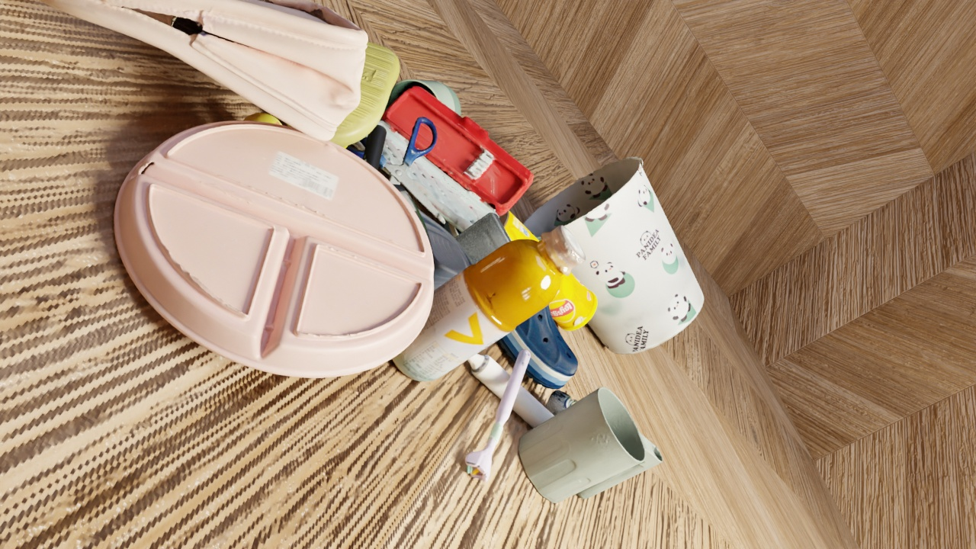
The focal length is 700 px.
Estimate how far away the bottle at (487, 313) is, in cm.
60.8
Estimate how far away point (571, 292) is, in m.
0.951
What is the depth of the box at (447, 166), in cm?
85.6
